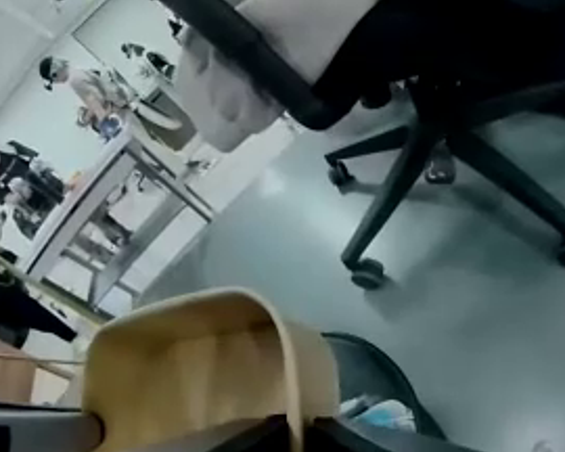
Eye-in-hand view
Guess how far the surface at (298, 208) is from the lens. In centimetres, please. Leave out the unit. Answer: 97.8
From the camera, how far is the surface at (340, 233) (centimetres)? Leave out the unit. Answer: 79.5
Camera-to-surface at (273, 80) range (centimetres)? Leave out the unit. Answer: 35.1
Estimate the camera's range to the surface at (264, 327). In centimetres, please. Leave out the unit. Answer: 14.9
Of the two, the surface at (80, 91) and the surface at (80, 187), which one is farther back? Answer: surface at (80, 91)
Depth estimate for the surface at (199, 103), please. In centimetres, please. Leave out the unit. Answer: 41.4
